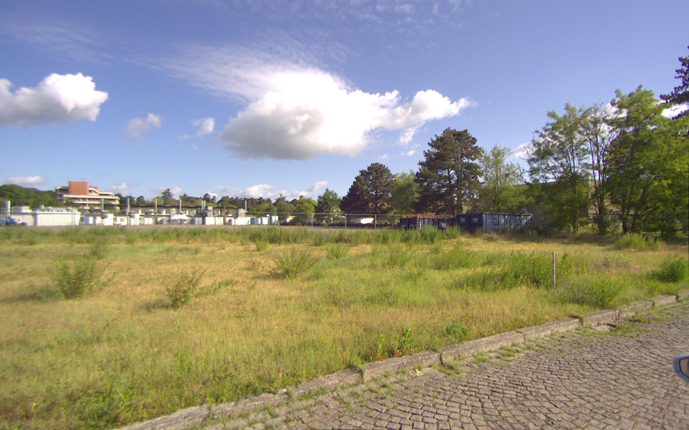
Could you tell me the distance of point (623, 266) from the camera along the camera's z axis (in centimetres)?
883

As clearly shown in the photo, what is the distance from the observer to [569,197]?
1034 inches

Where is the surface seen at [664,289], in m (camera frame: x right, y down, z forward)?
(6.71, 1.47, 7.48)

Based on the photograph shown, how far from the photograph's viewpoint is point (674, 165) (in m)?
20.8

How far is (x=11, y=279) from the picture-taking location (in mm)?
8180

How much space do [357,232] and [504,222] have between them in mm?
13417

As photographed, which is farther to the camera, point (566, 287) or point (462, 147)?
point (462, 147)

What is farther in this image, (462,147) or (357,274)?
(462,147)

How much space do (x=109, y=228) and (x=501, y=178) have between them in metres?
54.2

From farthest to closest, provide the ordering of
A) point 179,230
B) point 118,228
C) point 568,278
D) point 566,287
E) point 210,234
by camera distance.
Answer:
point 118,228
point 179,230
point 210,234
point 568,278
point 566,287

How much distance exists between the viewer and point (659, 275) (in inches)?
332

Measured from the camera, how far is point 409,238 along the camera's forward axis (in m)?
20.4

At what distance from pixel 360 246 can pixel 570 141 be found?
76.4 ft

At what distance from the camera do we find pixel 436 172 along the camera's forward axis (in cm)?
6551

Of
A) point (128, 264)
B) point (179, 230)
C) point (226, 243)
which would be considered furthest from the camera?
point (179, 230)

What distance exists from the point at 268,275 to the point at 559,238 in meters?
20.2

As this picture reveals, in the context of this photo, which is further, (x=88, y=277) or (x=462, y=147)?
(x=462, y=147)

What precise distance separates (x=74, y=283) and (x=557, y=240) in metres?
22.6

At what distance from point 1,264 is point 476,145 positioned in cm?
7322

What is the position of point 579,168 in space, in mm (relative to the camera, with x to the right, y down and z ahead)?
(19640, -3968, 29909)

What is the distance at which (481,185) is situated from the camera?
60162 millimetres

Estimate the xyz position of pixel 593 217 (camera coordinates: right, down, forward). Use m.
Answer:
(16.93, 0.01, 24.29)

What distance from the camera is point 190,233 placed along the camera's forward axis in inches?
804
